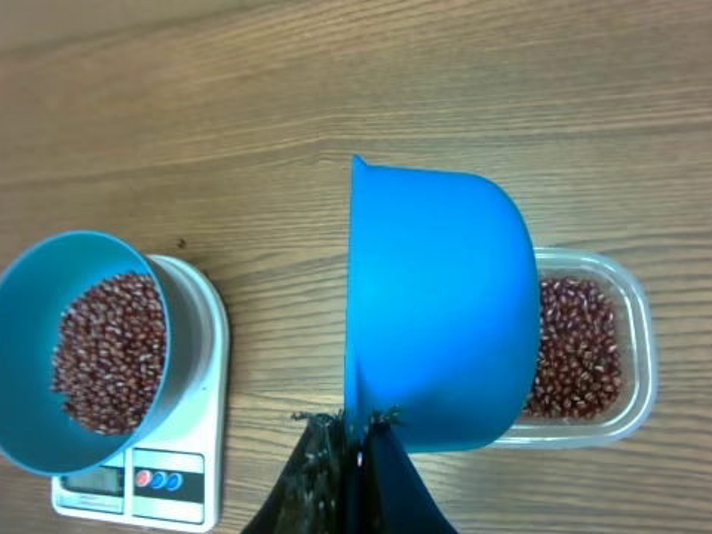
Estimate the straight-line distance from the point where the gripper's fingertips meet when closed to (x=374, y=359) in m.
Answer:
0.016

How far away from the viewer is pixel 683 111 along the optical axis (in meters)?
0.358

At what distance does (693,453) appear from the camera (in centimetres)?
31.7

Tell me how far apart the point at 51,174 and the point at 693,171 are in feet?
1.925

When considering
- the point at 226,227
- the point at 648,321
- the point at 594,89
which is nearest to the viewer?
the point at 648,321

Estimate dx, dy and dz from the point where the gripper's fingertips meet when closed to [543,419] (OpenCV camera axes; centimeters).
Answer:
(11.9, 6.3, 21.1)

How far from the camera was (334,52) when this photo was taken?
443 mm

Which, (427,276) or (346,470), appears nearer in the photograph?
(346,470)

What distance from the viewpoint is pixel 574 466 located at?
33.3 centimetres

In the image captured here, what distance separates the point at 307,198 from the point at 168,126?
0.560 feet

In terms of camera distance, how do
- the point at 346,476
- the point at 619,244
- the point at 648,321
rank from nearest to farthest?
1. the point at 346,476
2. the point at 648,321
3. the point at 619,244

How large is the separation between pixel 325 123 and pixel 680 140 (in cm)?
28.3

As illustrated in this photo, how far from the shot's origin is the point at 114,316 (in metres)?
0.383

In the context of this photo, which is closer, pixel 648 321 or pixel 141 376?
pixel 648 321

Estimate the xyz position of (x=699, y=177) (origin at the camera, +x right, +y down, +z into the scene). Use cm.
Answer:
(25.3, -6.6, 34.7)

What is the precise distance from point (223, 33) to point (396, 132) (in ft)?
0.707

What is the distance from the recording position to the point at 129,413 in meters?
0.366

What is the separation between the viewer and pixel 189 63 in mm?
482

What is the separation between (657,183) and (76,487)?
528 mm

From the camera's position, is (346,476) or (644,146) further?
(644,146)

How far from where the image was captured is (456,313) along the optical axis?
0.102 metres

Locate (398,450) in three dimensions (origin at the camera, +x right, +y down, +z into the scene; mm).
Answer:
(7, 29, 77)

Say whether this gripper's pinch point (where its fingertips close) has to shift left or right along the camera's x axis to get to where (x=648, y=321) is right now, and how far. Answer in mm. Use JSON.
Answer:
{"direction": "right", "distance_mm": 169}

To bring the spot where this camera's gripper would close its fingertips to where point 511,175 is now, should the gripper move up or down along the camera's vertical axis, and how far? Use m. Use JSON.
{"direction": "up", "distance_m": 0.107}

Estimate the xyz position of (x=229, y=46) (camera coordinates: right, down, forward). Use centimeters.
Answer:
(-12.5, -21.7, 47.3)

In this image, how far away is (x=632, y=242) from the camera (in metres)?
0.350

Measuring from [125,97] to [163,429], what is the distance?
33.4 cm
